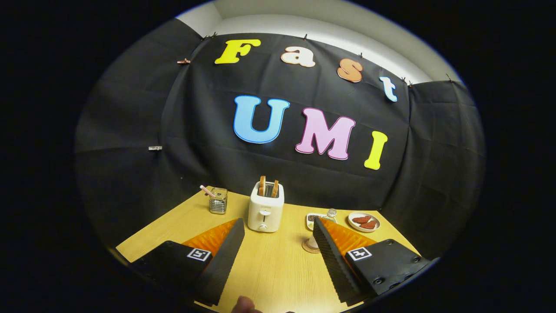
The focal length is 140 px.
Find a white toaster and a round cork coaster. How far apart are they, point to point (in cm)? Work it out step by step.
White toaster: at (265, 205), depth ≈ 45.2 cm
Round cork coaster: at (307, 248), depth ≈ 41.8 cm
Gap in the image plane ≈ 23.9 cm
Depth gap = 45.2 - 41.8 = 3.4 cm
Total distance = sqrt(gap in the image plane^2 + depth gap^2) = sqrt(23.9^2 + 3.4^2) = 24.1 cm
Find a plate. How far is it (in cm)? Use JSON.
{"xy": [356, 214], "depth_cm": 68.9}
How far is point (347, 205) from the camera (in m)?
0.94
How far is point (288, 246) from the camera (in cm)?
42.4
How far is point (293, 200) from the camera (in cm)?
87.9
